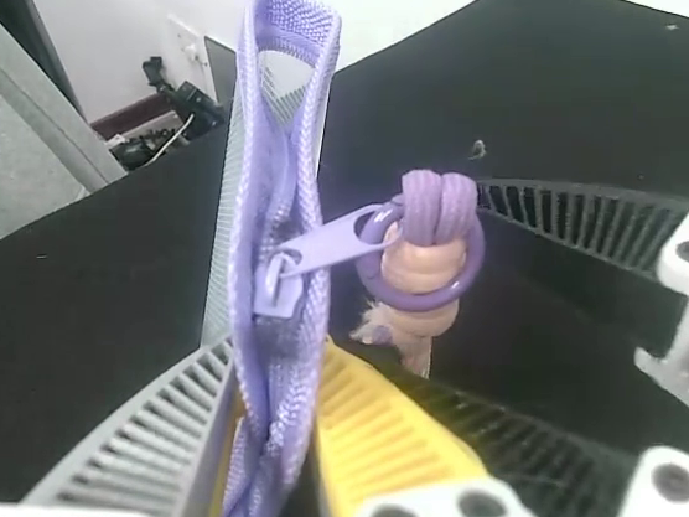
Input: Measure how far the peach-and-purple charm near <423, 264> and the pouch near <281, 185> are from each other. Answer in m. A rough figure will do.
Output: About 0.03m
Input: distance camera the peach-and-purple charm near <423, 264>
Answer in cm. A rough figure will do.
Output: About 12cm
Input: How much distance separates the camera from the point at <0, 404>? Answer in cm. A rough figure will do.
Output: About 28cm
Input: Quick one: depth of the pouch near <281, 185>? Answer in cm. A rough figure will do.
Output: About 12cm
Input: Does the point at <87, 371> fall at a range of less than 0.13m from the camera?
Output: No
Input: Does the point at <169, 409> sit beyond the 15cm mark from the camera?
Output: No
